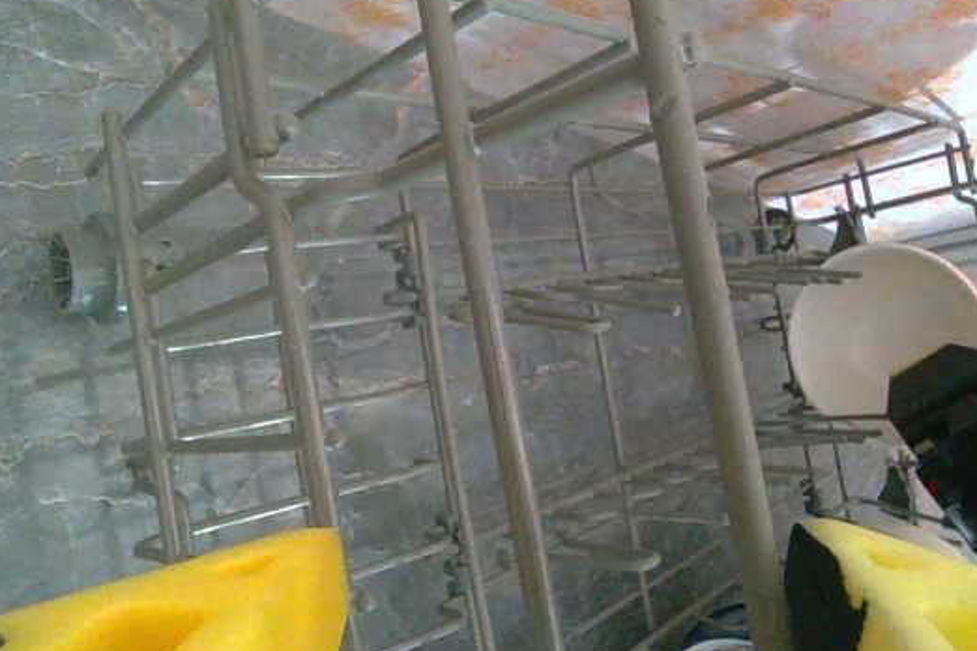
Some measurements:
For the white bowl located at (856, 332), what's the left/right correction for the gripper?
A. 17.5 centimetres left
B. 17.5 centimetres right
Answer:
B
how far do I still have to push forward to be even with the white bowl located at (856, 332)
A. 10.0 centimetres
B. 17.8 centimetres
C. 31.8 centimetres
D. 56.7 centimetres
Answer:
C
